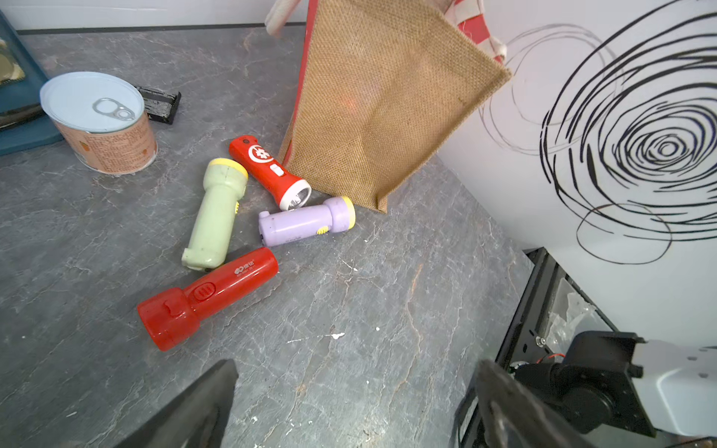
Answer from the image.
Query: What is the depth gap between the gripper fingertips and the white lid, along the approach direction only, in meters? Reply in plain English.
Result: The white lid lies ahead of the gripper tips, along the gripper axis, by 0.211 metres.
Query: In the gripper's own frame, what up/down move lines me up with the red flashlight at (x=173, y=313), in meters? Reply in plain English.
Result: The gripper's vertical error to the red flashlight at (x=173, y=313), expressed in its own frame, is 0.069 metres down.
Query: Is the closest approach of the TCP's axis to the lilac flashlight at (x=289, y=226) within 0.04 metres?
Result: no
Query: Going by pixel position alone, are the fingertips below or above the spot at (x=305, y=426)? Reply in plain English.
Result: In the photo, the fingertips are above the spot at (x=305, y=426).
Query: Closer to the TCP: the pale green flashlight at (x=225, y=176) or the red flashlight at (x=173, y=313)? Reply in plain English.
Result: Given the pale green flashlight at (x=225, y=176) and the red flashlight at (x=173, y=313), the closer one to the gripper is the red flashlight.
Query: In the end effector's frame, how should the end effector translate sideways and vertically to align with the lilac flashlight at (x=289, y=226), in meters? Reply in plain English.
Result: The in-plane displacement from the gripper axis to the lilac flashlight at (x=289, y=226) amounts to 0.079 metres to the left and 0.048 metres down.
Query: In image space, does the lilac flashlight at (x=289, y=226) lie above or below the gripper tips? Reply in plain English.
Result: The lilac flashlight at (x=289, y=226) appears above the gripper tips in the picture.
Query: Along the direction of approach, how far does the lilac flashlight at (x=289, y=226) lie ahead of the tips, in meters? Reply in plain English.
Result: Ignoring sideways offset, the lilac flashlight at (x=289, y=226) is ahead of the fingertips along the gripper's axis by 0.207 metres.
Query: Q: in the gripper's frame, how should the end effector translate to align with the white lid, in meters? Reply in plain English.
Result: Pointing the fingers straight at the white lid calls for a shift of 0.259 metres to the left and 0.080 metres up.
